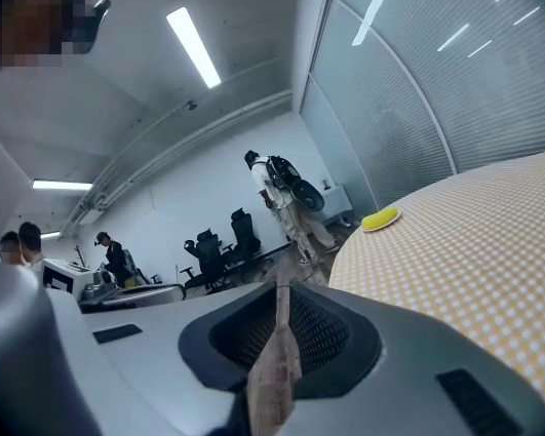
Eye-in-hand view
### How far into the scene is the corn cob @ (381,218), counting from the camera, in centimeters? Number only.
49.1

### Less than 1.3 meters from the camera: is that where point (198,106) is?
no

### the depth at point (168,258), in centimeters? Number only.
329.2

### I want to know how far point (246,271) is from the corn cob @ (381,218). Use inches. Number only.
104.1

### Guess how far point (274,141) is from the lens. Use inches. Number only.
115.1

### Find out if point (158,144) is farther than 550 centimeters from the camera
no

